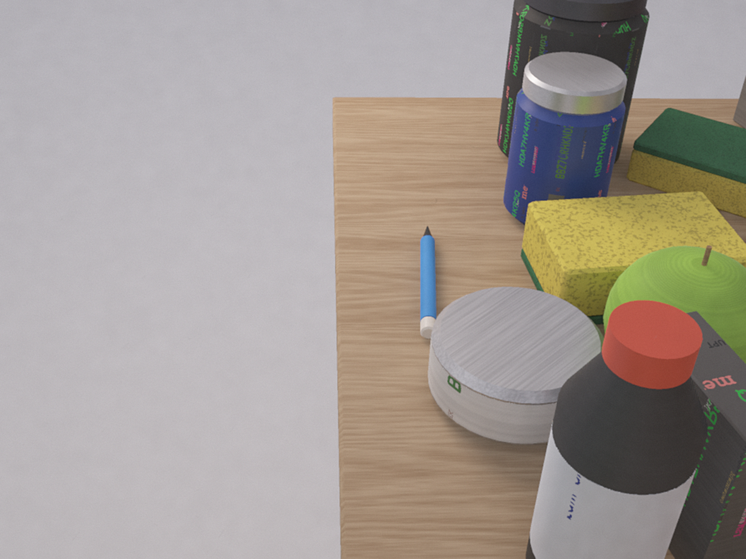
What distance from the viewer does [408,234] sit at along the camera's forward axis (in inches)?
22.30

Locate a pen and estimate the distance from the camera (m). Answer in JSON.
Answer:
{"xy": [428, 284], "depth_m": 0.511}

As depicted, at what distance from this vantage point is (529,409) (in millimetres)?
408

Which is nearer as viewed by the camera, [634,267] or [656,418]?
[656,418]

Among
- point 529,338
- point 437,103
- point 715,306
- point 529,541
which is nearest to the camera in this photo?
point 529,541

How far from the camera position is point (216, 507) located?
1433 mm

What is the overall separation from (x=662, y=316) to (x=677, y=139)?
1.136 feet

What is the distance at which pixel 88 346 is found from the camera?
1.73 metres

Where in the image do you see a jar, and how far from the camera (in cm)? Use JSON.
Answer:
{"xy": [564, 130], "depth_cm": 52.2}

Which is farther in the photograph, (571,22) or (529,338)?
(571,22)

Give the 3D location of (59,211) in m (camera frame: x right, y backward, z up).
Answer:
(-0.728, -2.102, 0.158)

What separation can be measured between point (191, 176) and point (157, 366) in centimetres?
69.4

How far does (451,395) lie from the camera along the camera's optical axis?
0.43 meters

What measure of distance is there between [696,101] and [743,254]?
280mm

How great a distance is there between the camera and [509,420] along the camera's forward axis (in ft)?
1.36

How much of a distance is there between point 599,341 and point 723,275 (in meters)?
0.06

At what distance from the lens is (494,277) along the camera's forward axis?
1.748 feet

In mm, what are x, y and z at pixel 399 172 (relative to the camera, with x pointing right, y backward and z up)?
(18, -627, 74)

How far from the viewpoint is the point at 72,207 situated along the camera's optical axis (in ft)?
6.94
